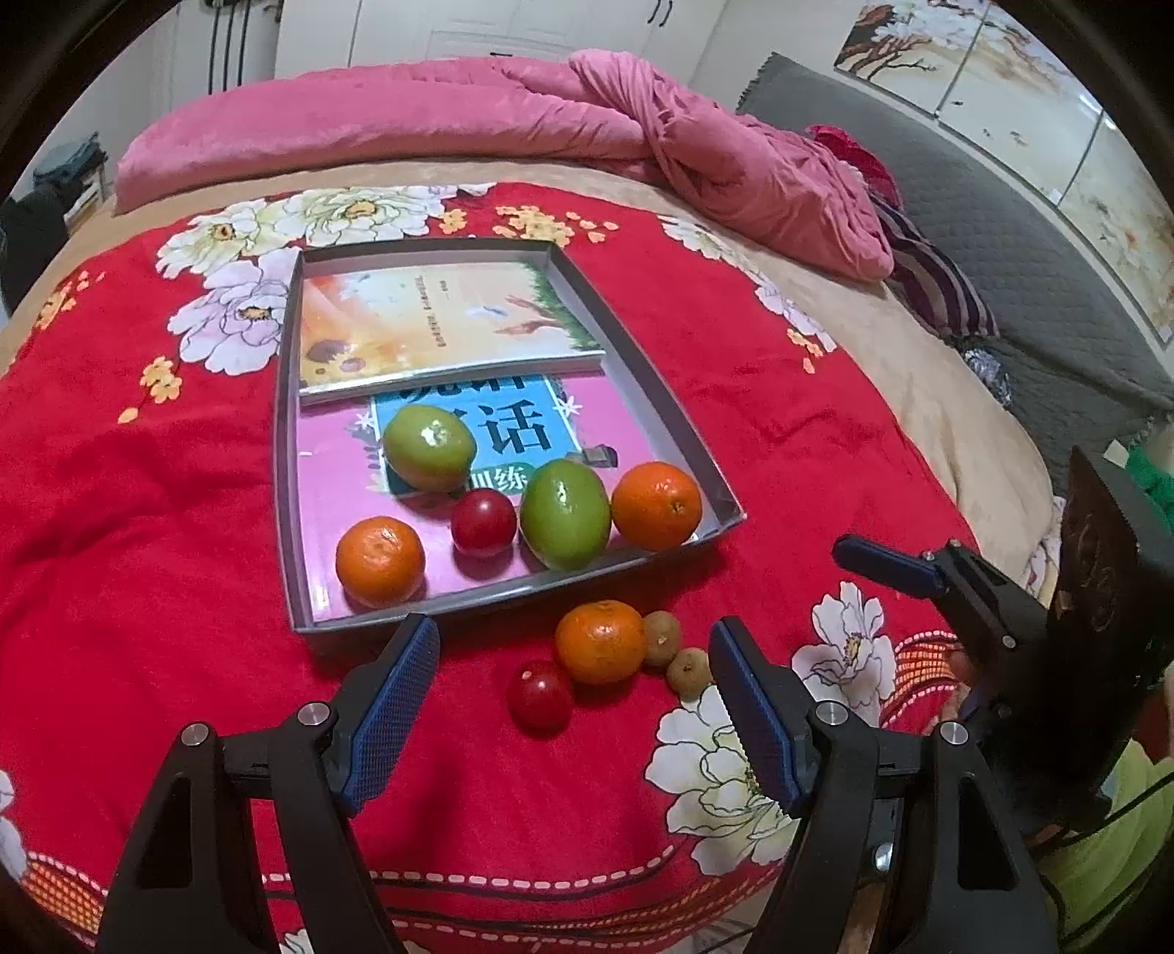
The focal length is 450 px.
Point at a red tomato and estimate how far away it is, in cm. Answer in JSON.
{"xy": [483, 521], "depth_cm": 19.5}
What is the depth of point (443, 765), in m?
0.158
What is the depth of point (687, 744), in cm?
19.2
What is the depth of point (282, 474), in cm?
18.1
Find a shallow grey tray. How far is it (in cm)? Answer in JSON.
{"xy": [288, 470], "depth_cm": 19.0}
